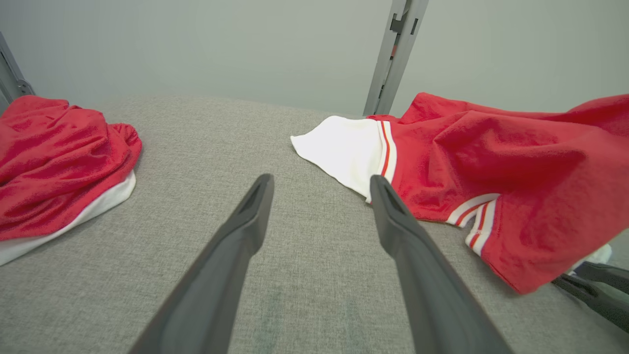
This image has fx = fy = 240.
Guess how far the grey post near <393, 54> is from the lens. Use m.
0.601

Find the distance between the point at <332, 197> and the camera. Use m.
0.223

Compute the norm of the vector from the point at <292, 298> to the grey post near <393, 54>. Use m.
0.622

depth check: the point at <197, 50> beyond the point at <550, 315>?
Yes.

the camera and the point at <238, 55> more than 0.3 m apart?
Yes.

